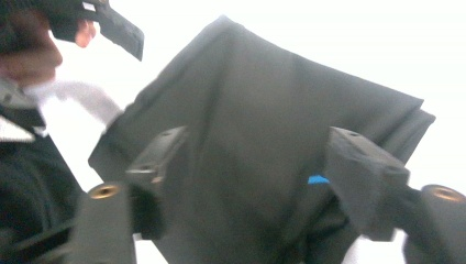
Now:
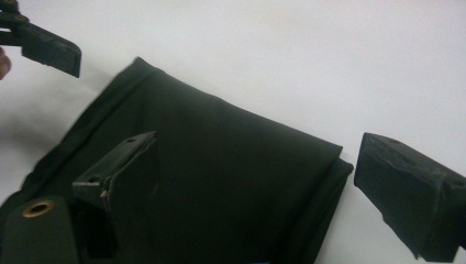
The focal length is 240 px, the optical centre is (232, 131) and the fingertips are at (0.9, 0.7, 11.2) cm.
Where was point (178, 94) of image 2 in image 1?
[257, 50]
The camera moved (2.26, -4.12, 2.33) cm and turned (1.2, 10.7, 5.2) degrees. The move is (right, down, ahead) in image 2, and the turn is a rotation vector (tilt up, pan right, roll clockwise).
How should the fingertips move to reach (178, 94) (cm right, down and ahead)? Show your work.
In image 1: (257, 50)
Lens distortion: small
Corrected for the turn = (257, 50) rotated by (-1.2, -10.7, -5.2) degrees = (205, 56)
Parallax in y = 56 − 94 = -38 px
Pixels from centre = 56 − 131 = -75 px
Depth = (focal length × move down − pixels from centre × move ahead) / parallax = (240 × (-4.12) − (-75) × 2.33) / (-38) = (-988.8 − (-174.75)) / (-38) = -814.05 / (-38) = 21.4 cm
Right of the camera = (x − centre x) × depth / focal length = (178 − 232) × 21.4 / 240 = -4.8 cm
Down from the camera = (y − centre y) × depth / focal length = (94 − 131) × 21.4 / 240 = -3.3 cm
From the fingertips = (right, down, depth) − fingertips = (-4.8, -3.3, 21.4) − (0.9, 0.7, 11.2) = (-5.7, -4.0, 10.2) cm
Between the fingers? no
